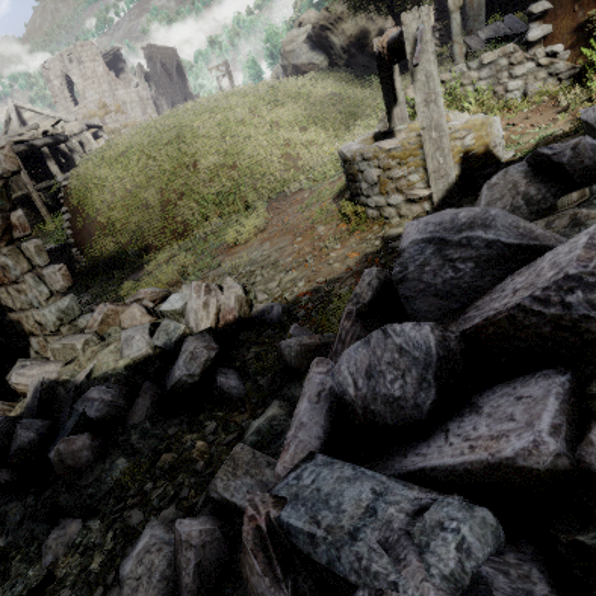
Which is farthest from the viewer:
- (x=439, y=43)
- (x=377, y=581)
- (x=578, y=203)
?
(x=439, y=43)

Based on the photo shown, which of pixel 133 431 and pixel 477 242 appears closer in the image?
pixel 477 242

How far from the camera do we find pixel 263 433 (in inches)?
144

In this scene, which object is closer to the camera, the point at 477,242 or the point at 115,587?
the point at 477,242

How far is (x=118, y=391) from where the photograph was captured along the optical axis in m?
4.67

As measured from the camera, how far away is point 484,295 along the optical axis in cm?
272

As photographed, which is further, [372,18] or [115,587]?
[372,18]

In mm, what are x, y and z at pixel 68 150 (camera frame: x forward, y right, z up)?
(28120, -14035, 9045)

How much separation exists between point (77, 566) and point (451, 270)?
10.9ft

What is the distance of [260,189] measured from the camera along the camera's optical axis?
37.7ft

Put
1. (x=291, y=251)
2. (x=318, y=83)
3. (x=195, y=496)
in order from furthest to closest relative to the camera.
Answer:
(x=318, y=83), (x=291, y=251), (x=195, y=496)

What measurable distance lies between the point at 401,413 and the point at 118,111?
145 feet

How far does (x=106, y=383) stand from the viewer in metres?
4.83

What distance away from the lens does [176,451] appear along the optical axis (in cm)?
409

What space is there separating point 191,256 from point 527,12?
22.5ft

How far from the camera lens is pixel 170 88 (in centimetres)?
4891

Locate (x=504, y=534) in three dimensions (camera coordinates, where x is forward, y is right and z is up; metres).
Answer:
(1.81, 0.72, -0.83)

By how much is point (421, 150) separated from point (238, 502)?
14.3ft

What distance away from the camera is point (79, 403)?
183 inches

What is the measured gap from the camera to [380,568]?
5.80 ft

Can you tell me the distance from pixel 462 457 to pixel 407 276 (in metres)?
1.30

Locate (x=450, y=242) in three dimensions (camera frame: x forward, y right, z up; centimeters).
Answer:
(303, 90, 34)

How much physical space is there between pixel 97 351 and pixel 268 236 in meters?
3.63
